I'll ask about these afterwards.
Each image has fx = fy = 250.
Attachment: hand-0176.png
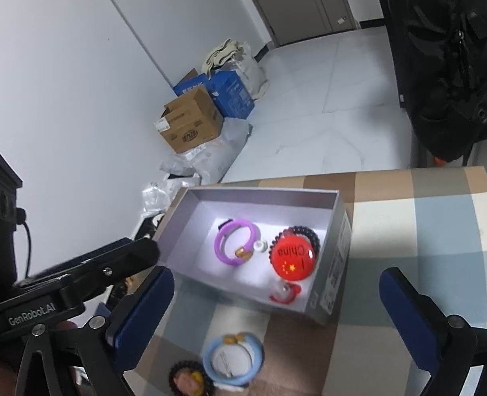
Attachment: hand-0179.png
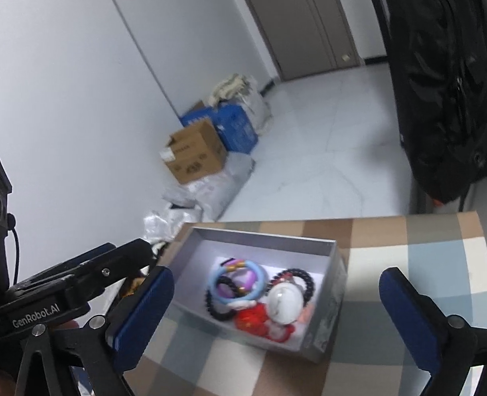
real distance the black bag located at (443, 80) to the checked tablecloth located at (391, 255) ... 9 inches
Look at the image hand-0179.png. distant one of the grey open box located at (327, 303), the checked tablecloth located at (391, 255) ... the checked tablecloth
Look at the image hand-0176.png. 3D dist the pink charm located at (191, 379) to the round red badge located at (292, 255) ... 6 inches
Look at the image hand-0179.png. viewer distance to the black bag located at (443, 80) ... 8 inches
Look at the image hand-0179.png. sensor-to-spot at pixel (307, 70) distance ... 86 inches
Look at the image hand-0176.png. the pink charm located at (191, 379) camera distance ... 7 inches
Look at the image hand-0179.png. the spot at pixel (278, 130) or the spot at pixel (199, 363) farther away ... the spot at pixel (278, 130)
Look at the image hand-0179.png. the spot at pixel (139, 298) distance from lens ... 3 inches
